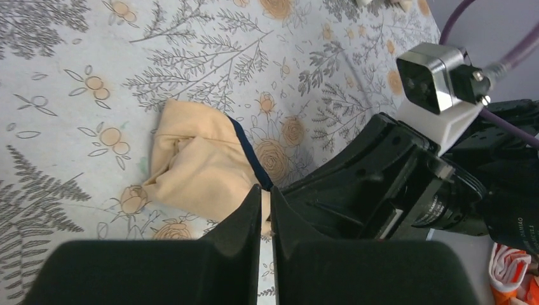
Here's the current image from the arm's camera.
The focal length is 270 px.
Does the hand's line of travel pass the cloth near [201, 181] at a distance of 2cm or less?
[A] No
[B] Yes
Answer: A
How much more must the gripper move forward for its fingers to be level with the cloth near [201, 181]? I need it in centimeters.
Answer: 1.8cm
